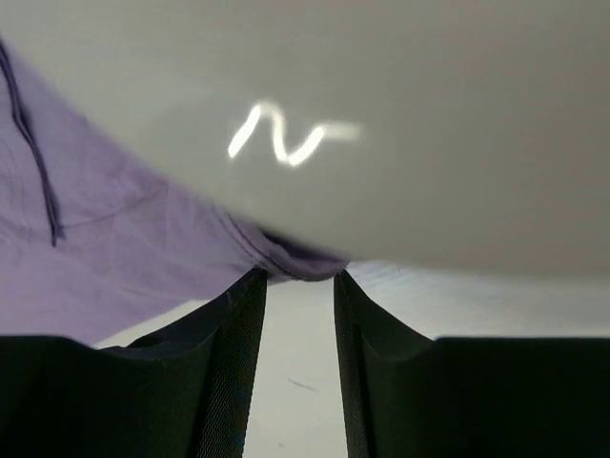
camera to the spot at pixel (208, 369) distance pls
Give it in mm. 73 mm
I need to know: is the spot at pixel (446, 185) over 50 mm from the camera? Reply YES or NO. YES
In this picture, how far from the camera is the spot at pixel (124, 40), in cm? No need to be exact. 14 cm
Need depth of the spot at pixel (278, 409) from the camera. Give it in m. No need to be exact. 0.23 m
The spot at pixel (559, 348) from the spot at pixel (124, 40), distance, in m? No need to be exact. 0.17 m
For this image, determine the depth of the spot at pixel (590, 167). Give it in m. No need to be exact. 0.11 m
